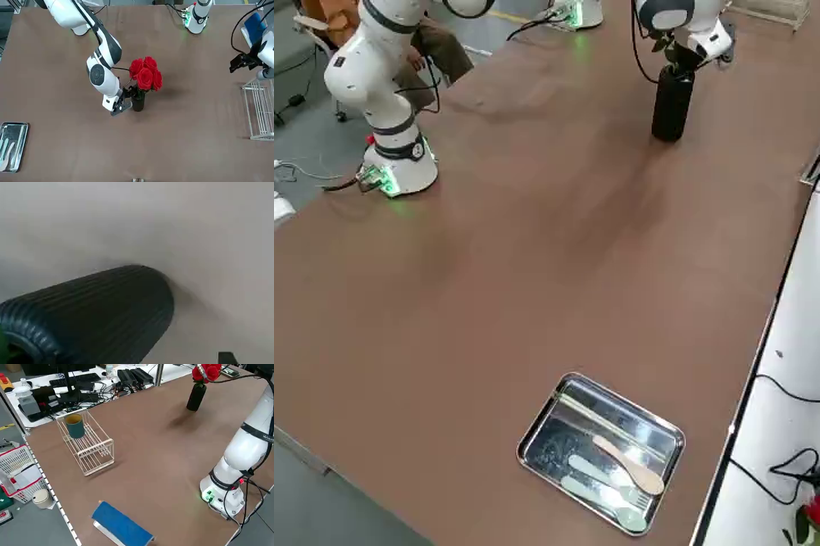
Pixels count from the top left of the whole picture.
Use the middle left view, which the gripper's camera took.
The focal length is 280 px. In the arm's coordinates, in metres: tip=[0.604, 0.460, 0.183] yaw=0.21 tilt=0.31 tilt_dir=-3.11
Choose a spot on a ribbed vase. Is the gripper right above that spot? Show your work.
Ribbed vase: pixel (97, 323)
Where the gripper would land: (192, 295)
Gap right in the image ≈ -0.035 m
Gap up in the image ≈ 0.010 m (measured parallel to the ground, though from here the point appears below the landing spot)
Image right, in the arm's axes = (cos(yaw), sin(yaw)) = (cos(0.21), sin(0.21)) = (0.978, 0.208)
Image up, in the arm's axes = (-sin(yaw), cos(yaw)) = (-0.208, 0.978)
Move = gap right × image right + gap up × image up = -0.035 × (0.978, 0.208) + 0.010 × (-0.208, 0.978) = (-0.036, 0.003) m
Target = tip + move = (0.604, 0.460) + (-0.036, 0.003) = (0.568, 0.463) m
Distance to move = √((-0.036)² + 0.003²) = 0.036 m
Lined up (within 0.02 m)? 0.036 ≥ 0.02, so no
